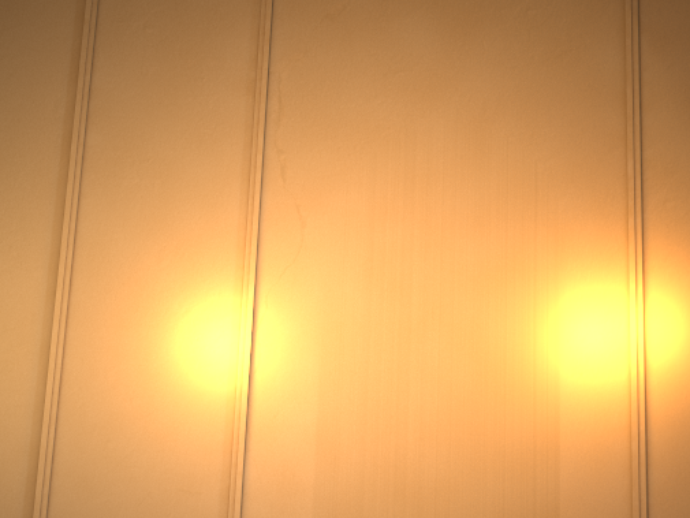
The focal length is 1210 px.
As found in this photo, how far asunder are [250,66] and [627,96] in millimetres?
1420

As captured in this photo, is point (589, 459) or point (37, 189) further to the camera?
point (37, 189)

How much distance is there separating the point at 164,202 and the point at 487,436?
4.81ft

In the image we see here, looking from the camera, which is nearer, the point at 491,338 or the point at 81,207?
the point at 491,338

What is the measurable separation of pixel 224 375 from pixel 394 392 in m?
0.61

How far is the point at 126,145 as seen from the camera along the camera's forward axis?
4.55 metres

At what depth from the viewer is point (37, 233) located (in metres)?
4.42

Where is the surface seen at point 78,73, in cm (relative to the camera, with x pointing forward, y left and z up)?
(462, 100, 69)

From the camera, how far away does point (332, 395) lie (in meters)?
4.20

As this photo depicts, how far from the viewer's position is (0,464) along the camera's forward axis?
4.18 meters

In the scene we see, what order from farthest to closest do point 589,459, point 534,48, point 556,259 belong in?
point 534,48, point 556,259, point 589,459

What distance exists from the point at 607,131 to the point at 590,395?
91cm

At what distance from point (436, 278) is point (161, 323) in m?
1.00

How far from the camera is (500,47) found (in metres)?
4.41

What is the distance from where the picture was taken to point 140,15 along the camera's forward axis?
470 cm

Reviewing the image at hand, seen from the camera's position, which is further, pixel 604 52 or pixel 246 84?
pixel 246 84

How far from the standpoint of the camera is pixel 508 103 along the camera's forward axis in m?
4.33

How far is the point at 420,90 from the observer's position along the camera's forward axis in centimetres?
447

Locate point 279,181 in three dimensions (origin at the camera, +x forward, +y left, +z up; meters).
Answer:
(4.48, 0.24, 0.28)

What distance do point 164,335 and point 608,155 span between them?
1677 millimetres

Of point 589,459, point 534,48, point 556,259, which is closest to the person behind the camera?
point 589,459

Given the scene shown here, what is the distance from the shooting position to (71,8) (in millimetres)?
4691

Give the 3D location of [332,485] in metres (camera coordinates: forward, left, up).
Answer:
(4.11, 0.04, -0.78)
